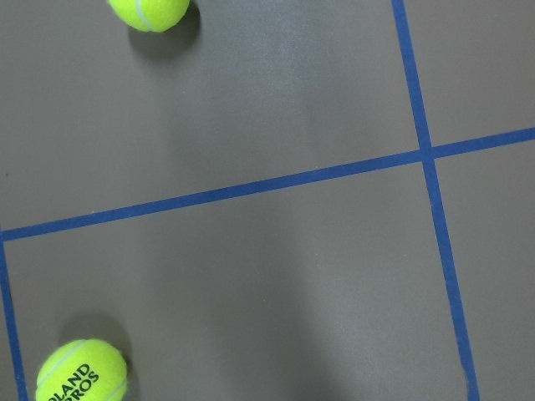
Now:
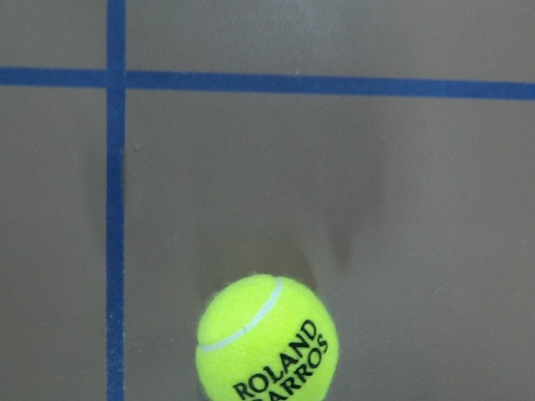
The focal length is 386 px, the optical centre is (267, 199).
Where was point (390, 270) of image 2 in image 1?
[174, 321]
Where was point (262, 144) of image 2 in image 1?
[81, 258]
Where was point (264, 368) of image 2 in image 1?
[54, 394]
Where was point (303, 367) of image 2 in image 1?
[77, 391]
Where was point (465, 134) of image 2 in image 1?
[200, 227]
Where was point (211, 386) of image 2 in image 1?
out of view
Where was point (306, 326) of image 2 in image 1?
[81, 367]
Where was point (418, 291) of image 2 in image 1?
[195, 332]
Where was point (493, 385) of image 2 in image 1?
[262, 389]
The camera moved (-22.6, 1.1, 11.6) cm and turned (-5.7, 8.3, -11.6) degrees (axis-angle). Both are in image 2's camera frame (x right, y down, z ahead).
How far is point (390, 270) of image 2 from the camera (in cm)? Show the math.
Same point in image 1: (174, 321)
Lens distortion: small
With the camera's turn undone = (174, 321) rotated by (5.7, -8.3, 11.6) degrees = (96, 258)
Disparity in x = 96 - 390 = -294 px
Pixels from centre = 96 - 267 = -171 px
Depth = (focal length * move right - pixels from centre * move ahead) / disparity = (386 * (-22.6) - (-171) * 11.6) / (-294) = (-8723.6 - (-1983.6)) / (-294) = -6740 / (-294) = 22.9 cm
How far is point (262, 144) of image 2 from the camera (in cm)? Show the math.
Same point in image 1: (81, 258)
Lens distortion: small
With the camera's turn undone = (81, 258) rotated by (5.7, -8.3, 11.6) degrees = (3, 175)
Disparity in x = 3 - 262 = -259 px
Pixels from centre = 3 - 267 = -264 px
Depth = (focal length * move right - pixels from centre * move ahead) / disparity = (386 * (-22.6) - (-264) * 11.6) / (-259) = (-8723.6 - (-3062.4)) / (-259) = -5661.2 / (-259) = 21.9 cm
